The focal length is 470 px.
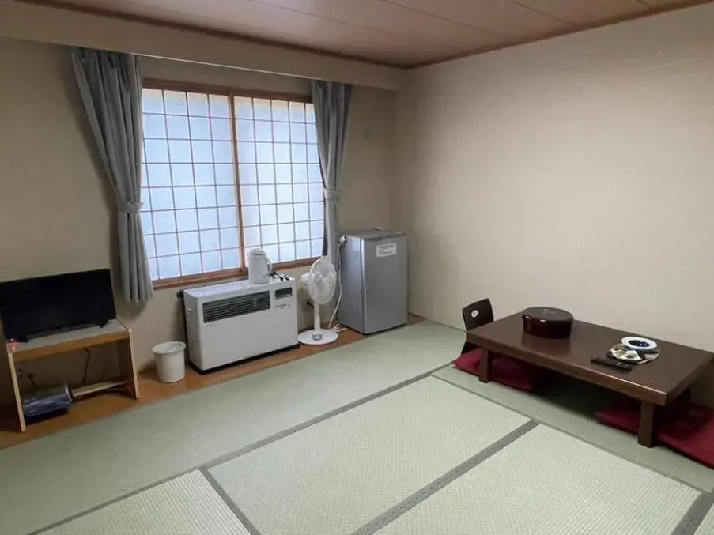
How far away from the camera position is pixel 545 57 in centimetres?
347

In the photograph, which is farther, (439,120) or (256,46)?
(439,120)

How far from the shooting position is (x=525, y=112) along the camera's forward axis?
12.1ft

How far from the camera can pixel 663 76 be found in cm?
285

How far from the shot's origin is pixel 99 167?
134 inches

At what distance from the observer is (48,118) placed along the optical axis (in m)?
3.19

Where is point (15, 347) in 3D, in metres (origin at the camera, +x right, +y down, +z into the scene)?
(-2.03, 0.48, 2.92)

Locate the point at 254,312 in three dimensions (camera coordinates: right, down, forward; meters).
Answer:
(-0.83, 0.37, 3.91)

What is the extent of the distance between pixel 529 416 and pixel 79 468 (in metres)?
2.57

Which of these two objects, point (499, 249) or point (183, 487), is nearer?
point (183, 487)

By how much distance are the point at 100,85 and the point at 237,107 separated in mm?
1074

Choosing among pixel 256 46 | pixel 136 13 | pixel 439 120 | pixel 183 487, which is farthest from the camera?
pixel 439 120

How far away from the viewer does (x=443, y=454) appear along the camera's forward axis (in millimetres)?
2515

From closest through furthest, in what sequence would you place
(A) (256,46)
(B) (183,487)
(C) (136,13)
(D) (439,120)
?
(B) (183,487) < (C) (136,13) < (A) (256,46) < (D) (439,120)

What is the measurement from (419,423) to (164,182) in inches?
103

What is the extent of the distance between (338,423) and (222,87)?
2.81 meters

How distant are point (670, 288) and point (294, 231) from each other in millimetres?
3164

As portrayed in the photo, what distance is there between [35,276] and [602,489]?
3.59 m

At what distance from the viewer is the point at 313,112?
4.46m

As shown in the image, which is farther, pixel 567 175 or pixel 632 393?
pixel 567 175

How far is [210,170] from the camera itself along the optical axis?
395cm

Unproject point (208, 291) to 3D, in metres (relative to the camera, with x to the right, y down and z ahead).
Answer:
(-1.16, 0.20, 3.77)

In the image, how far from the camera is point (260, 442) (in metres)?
2.72
